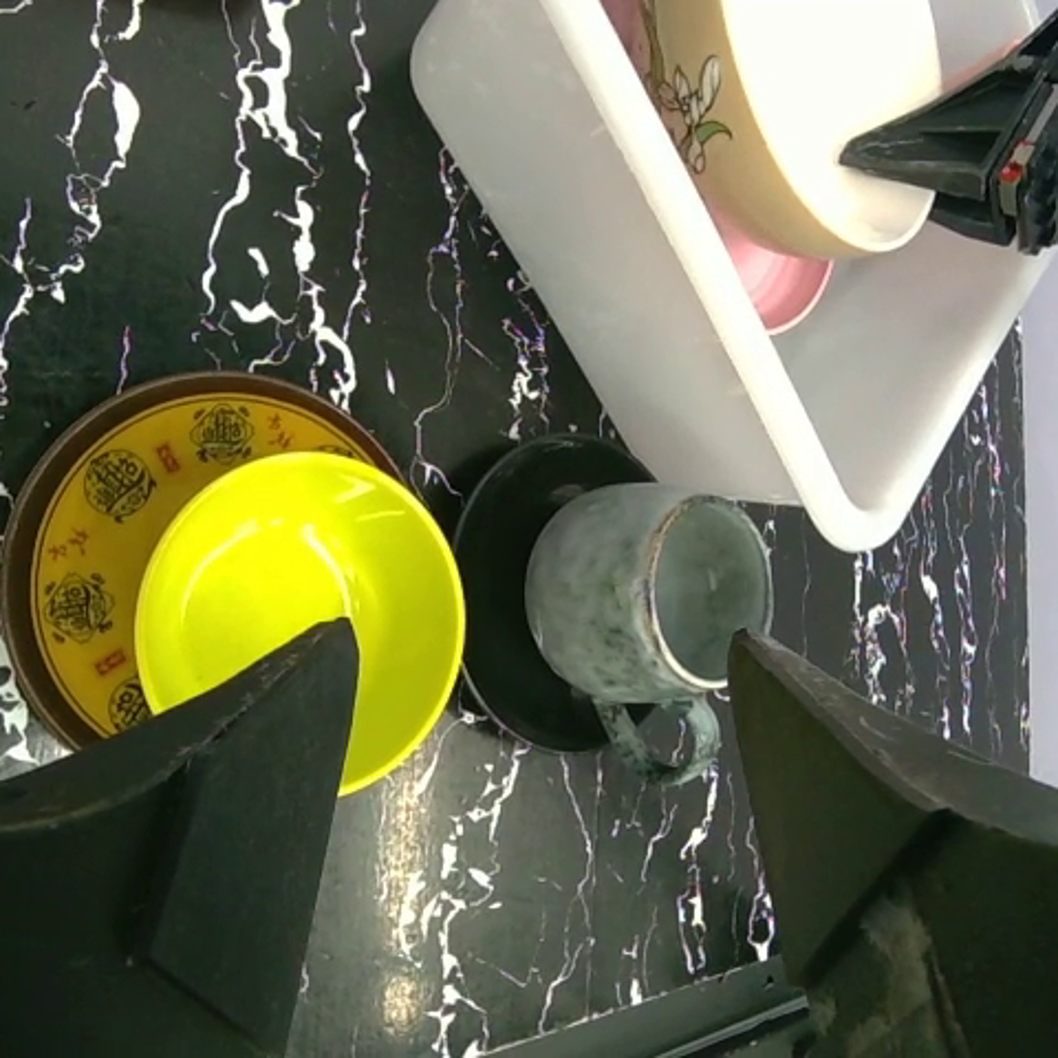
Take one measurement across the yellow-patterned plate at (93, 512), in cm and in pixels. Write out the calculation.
Physical span ≈ 13.1 cm
Opposite edges: (14, 660), (300, 389)
Span in pixels = √((300 - 14)² + (660 - 389)²) = 394 px
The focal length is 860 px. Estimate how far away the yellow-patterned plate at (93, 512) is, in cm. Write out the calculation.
Depth = focal length · physical span / span in pixels = 860 · 13.1 / 394 = 28.6 cm
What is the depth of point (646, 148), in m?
0.29
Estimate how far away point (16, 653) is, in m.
0.26
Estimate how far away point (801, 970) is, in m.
0.11
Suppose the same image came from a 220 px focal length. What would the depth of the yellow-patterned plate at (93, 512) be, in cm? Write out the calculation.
Depth = focal length · physical span / span in pixels = 220 · 13.1 / 394 = 7.3 cm
